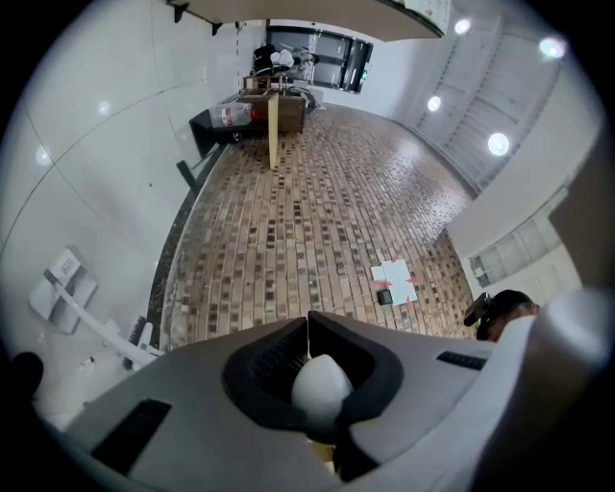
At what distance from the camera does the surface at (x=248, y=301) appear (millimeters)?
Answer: 685 mm
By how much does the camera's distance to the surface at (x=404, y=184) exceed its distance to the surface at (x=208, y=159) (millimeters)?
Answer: 292 mm
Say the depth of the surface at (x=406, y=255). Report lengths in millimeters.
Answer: 967 mm
